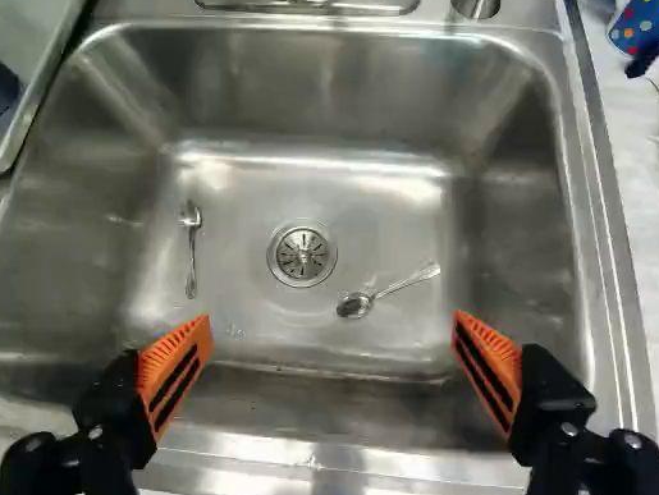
Operator: Check whether the tray at column 44, row 7 lies at a greater depth than the spot at column 485, row 463.
Robot: Yes.
Operator: depth from camera for the sink at column 74, row 224
(in centimetres)
Robot: 36.3
Operator: Checking: how far is the sink at column 74, row 224 from the drain at column 302, row 253 in centimetres?
Robot: 29.2
